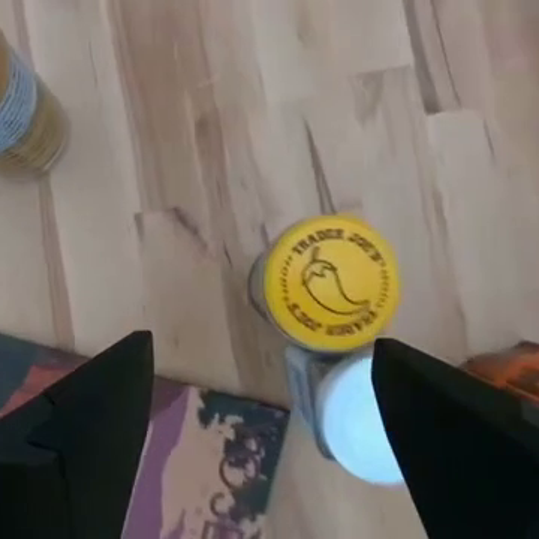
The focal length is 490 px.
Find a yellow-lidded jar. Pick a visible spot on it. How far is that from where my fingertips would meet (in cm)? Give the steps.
Where the fingertips would meet: at (268, 355), depth ≈ 10.9 cm
Yellow-lidded jar: at (324, 279), depth ≈ 16.9 cm
Ahead = object depth - fingertip depth = 16.9 - 10.9 = 6.0 cm
Right of the fingertips ≈ 2.5 cm
Down from the fingertips ≈ -1.6 cm
Straight-line distance = √(ahead² + right² + down²) = √(6.0² + 2.5² + (-1.6)²) = 6.7 cm
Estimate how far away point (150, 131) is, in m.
0.28
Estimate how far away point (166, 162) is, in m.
0.28
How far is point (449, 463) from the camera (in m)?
0.08
